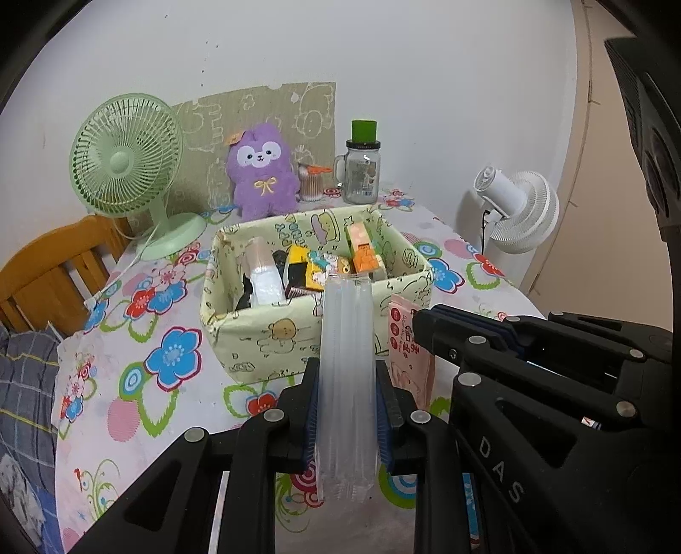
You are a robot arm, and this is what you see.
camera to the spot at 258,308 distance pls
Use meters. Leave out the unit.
0.177
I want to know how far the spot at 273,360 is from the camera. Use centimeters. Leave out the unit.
21.6
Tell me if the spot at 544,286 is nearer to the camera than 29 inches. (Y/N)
N
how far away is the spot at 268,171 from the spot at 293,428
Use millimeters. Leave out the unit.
494
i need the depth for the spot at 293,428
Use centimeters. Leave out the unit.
7.4
